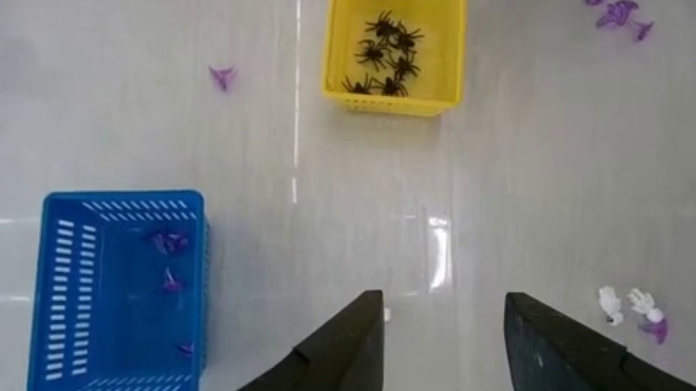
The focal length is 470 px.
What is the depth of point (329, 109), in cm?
42.7
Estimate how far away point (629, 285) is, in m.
0.426
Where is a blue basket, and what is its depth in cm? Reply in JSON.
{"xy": [124, 255], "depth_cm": 38.8}
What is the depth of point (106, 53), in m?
0.417
